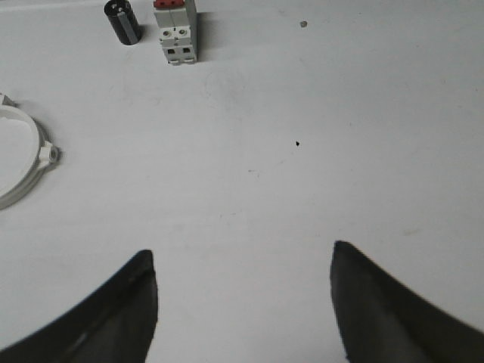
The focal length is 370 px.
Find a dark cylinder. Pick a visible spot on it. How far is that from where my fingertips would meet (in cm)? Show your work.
Where the fingertips would meet: at (249, 274), depth ≈ 11.7 cm
Dark cylinder: at (122, 18), depth ≈ 43.1 cm
Forward = object depth - fingertip depth = 43.1 - 11.7 = 31.4 cm
Right of the fingertips ≈ -13.8 cm
Down from the fingertips ≈ -20.9 cm
Distance = √(forward² + right² + down²) = √(31.4² + (-13.8)² + (-20.9)²) = 40.2 cm
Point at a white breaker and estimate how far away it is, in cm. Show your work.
Position in the image: (175, 15)
Opposite edges: (160, 32), (196, 32)
Size in the image = 196 - 160 = 36 px
Actual size ≈ 4.1 cm
Distance from the camera = focal length × actual size / size in the image = 370 × 4.1 / 36 = 42.1 cm
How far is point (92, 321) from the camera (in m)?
0.07
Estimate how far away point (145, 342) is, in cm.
10.0
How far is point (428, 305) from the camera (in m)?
0.08
